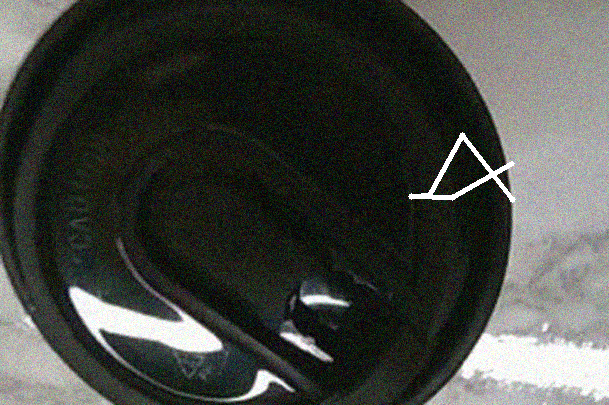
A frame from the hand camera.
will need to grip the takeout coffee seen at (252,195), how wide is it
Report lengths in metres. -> 0.085
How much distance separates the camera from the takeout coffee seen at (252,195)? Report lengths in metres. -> 0.137
